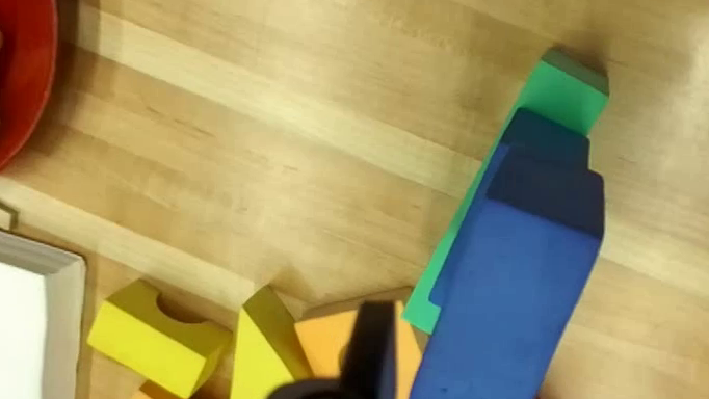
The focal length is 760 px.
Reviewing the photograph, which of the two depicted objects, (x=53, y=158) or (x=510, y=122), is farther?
(x=53, y=158)

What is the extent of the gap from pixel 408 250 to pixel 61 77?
23.9 cm

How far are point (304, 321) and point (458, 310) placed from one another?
0.877 ft

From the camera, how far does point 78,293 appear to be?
21.09 inches

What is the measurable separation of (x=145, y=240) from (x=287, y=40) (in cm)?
16.8

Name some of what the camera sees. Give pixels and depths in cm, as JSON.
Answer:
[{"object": "glossy round red plate", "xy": [20, 59], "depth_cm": 50.0}]

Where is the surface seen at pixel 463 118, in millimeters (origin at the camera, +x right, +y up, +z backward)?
(62, 46, -433)

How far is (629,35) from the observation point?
1.288 ft

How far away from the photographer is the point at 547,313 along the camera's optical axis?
210 mm

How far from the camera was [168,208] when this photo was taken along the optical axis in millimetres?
510

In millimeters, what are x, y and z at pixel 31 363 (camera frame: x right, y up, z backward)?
(-208, -108, -530)

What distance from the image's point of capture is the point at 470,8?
41.5 centimetres

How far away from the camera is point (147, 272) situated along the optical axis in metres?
0.528

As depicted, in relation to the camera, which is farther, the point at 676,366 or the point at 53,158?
the point at 53,158

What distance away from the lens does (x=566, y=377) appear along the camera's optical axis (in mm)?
457

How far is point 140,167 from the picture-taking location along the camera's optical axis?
1.667 ft

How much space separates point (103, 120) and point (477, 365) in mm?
357

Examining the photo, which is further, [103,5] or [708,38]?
[103,5]
